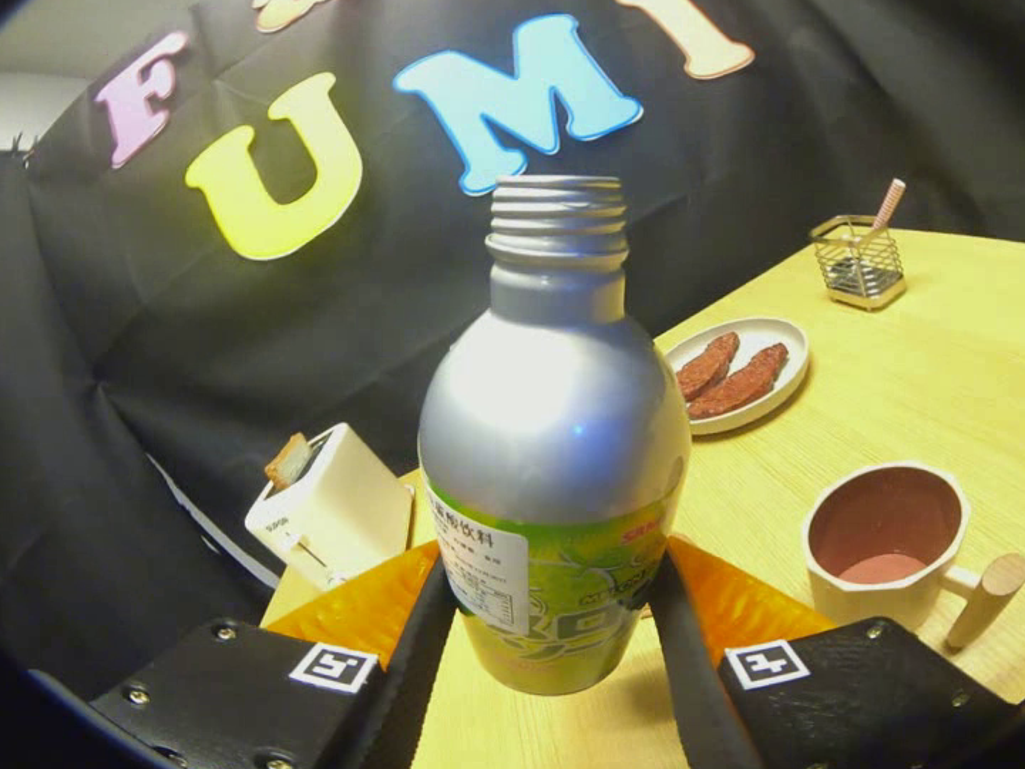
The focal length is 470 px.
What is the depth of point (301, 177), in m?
0.593
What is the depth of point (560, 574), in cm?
9.2
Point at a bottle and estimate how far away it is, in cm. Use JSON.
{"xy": [551, 456], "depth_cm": 8.2}
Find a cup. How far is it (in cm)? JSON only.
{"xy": [887, 544], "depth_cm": 18.7}
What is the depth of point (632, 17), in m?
0.610
